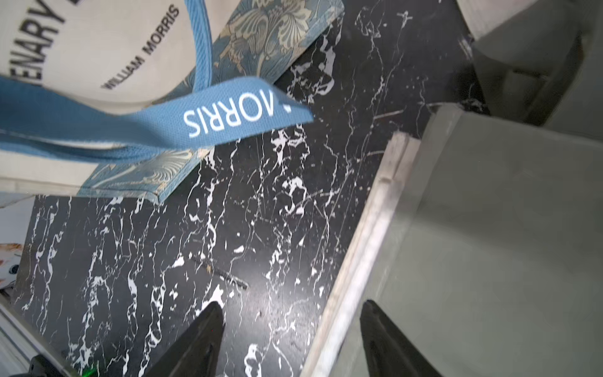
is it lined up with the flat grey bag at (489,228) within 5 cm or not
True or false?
false
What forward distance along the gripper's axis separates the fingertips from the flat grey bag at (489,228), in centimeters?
5.5 cm
